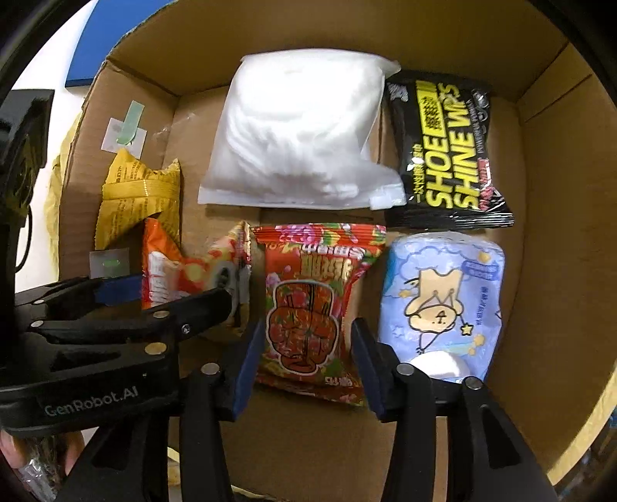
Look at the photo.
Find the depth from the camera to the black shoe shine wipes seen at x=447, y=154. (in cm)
About 10.2 centimeters.
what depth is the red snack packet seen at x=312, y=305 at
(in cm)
Looks like 12.7 centimeters.
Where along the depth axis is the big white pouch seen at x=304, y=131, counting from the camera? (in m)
0.096 meters from the camera.
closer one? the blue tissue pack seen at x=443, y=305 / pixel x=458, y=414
Should be pixel x=458, y=414.
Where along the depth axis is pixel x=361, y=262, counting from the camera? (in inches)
4.9 inches, roughly.
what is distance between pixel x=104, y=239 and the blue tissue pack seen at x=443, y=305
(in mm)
Looks like 220 millimeters.
